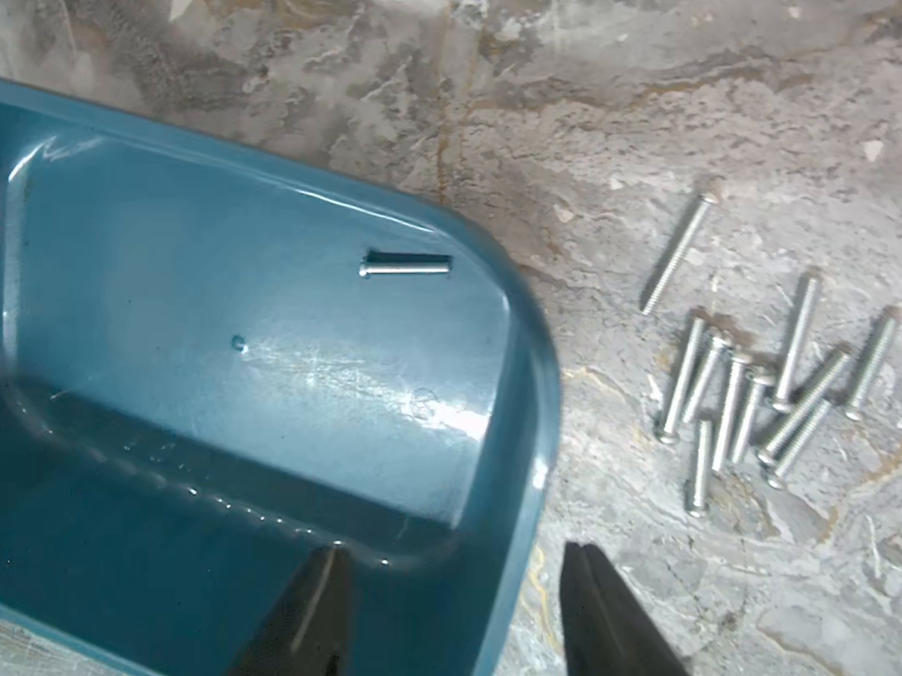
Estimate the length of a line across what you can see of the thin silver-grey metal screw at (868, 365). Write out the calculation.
True size ≈ 3.7 cm
Edges: (847, 417), (893, 306)
Size in pixels = √((893 - 847)² + (417 - 306)²) = 120 px
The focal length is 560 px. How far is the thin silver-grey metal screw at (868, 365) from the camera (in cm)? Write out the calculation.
Distance from the camera = focal length × true size / size in pixels = 560 × 3.7 / 120 = 17.3 cm
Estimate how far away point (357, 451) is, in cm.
22.3
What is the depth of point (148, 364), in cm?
23.2
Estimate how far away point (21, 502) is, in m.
0.221
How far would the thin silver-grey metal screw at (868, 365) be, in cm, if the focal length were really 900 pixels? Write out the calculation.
Distance from the camera = focal length × true size / size in pixels = 900 × 3.7 / 120 = 27.8 cm
